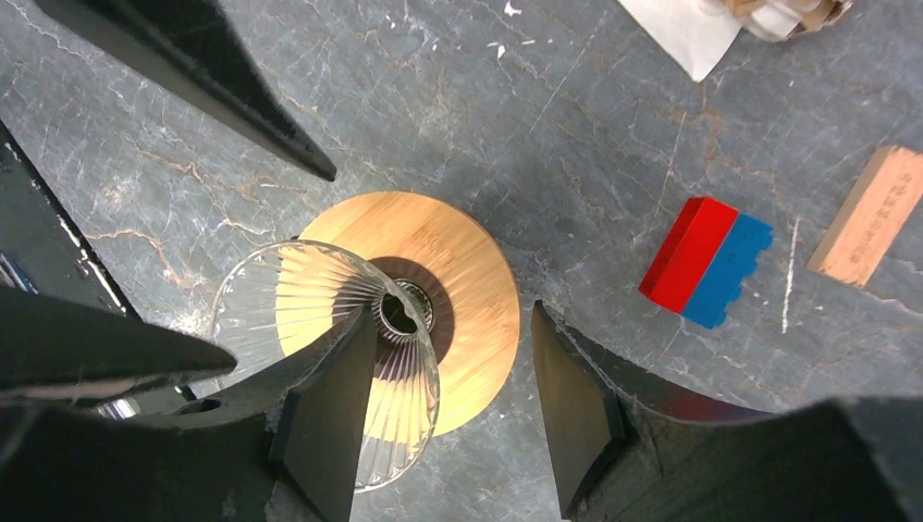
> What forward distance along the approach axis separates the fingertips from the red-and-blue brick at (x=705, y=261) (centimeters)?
7.9 cm
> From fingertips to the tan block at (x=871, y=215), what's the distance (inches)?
9.8 in
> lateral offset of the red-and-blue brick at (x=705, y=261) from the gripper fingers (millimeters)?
right: 135 mm
